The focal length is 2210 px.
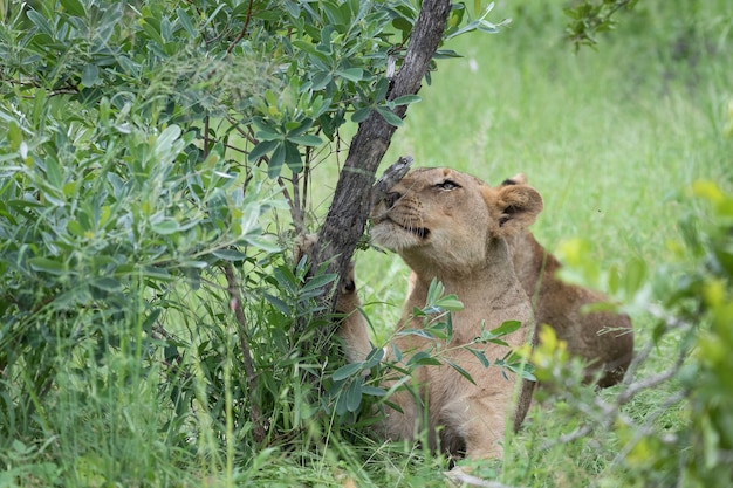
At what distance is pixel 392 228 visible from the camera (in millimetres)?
7902

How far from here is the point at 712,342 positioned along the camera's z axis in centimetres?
384

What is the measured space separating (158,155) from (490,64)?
1403 cm

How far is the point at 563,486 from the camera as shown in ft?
21.0

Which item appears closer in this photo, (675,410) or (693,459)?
(693,459)

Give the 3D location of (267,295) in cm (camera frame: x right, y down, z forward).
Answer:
(-31, 16, 700)

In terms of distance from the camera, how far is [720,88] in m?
17.2

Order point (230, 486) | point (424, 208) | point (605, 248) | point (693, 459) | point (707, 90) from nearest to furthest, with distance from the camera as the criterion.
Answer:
point (693, 459), point (230, 486), point (424, 208), point (605, 248), point (707, 90)

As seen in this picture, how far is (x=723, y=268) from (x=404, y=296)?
763 cm

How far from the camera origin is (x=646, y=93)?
64.4 feet

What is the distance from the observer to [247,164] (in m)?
7.48

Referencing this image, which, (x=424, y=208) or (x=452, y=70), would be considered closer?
(x=424, y=208)

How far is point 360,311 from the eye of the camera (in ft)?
25.1

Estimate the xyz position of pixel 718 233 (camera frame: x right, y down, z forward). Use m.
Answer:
(0.64, -0.02, 4.04)

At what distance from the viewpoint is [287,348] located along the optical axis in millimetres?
7191

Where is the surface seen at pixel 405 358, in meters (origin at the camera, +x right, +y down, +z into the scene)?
(0.15, 0.42, 8.17)

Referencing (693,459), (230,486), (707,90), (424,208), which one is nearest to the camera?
(693,459)

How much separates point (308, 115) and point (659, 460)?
7.76ft

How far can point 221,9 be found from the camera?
725cm

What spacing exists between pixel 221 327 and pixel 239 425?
791 millimetres

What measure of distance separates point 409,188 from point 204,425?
2053mm

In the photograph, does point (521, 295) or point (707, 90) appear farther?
point (707, 90)

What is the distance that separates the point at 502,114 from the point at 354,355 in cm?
1031
